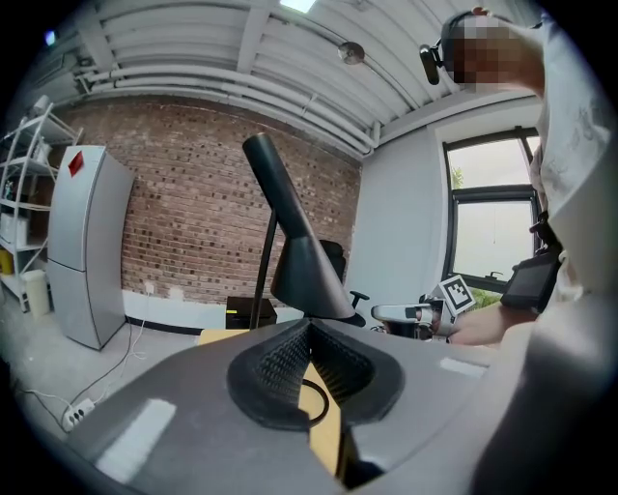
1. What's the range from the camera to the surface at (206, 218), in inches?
47.2
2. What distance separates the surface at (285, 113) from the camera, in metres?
1.279
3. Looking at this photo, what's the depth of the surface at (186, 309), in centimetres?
113.9
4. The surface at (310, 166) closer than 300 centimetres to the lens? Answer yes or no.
Yes.
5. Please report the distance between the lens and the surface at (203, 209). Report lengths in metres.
1.176
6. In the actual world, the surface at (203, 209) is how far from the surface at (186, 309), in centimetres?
100.9
